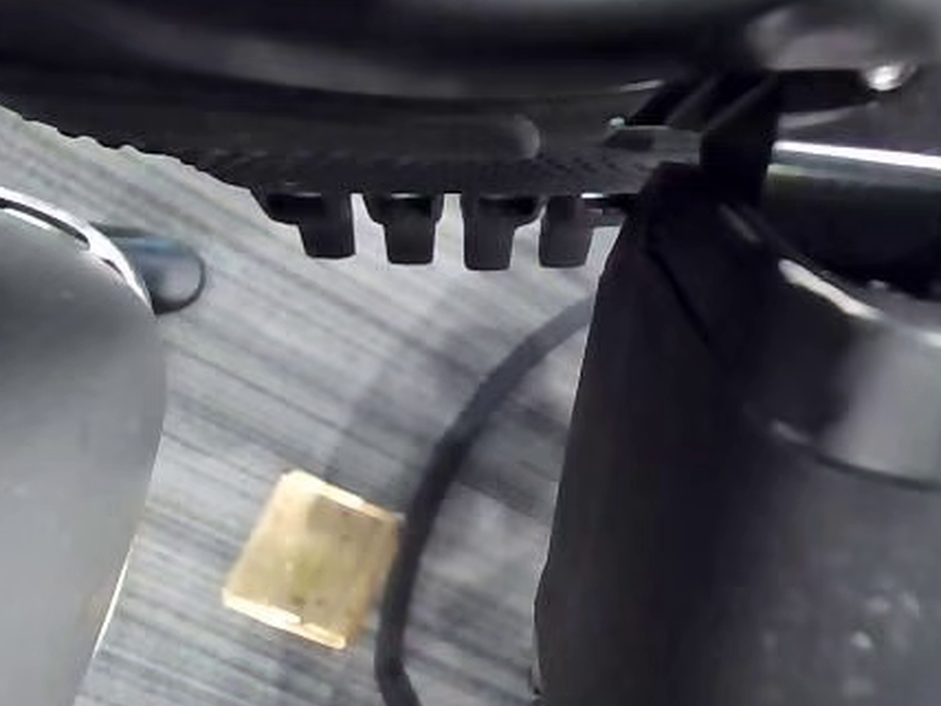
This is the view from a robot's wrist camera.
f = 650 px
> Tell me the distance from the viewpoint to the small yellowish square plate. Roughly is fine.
roughly 59 centimeters
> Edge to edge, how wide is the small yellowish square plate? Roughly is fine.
roughly 13 centimeters
